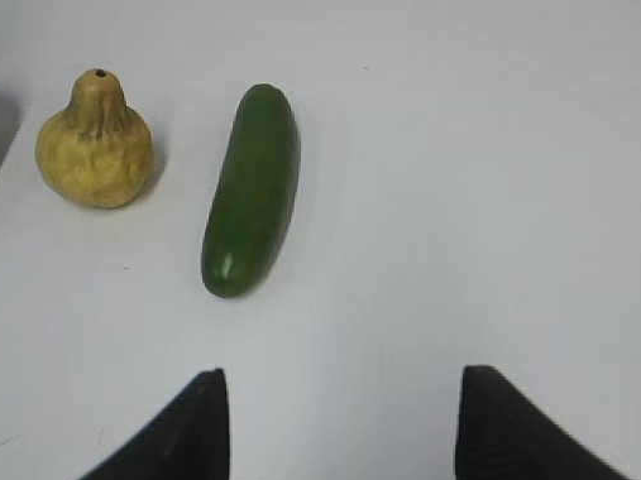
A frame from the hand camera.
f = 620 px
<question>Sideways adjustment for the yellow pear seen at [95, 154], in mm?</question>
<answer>149 millimeters to the left</answer>
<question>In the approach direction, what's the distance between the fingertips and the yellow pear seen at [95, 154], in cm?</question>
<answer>About 29.2 centimeters</answer>
